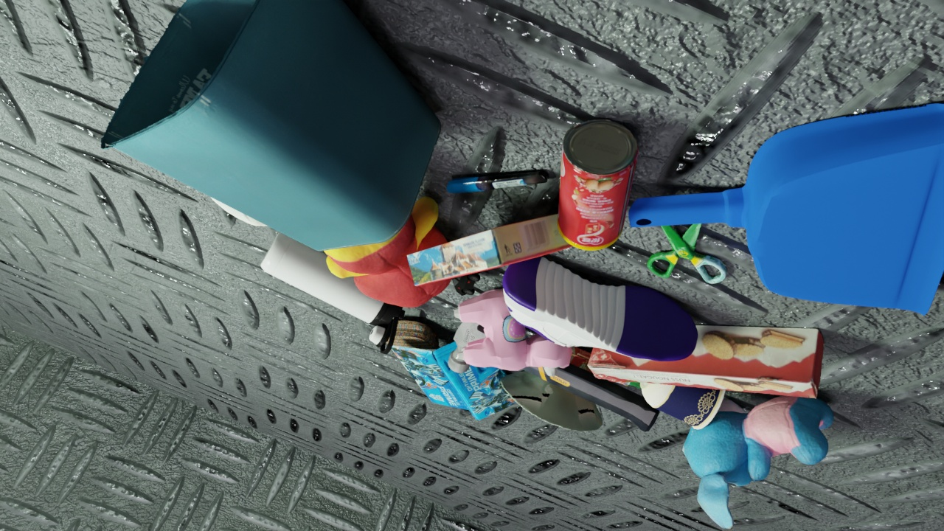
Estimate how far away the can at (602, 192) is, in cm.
63.9
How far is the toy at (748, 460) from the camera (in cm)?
89.0
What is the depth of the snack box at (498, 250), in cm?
73.5
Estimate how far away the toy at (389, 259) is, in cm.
81.2
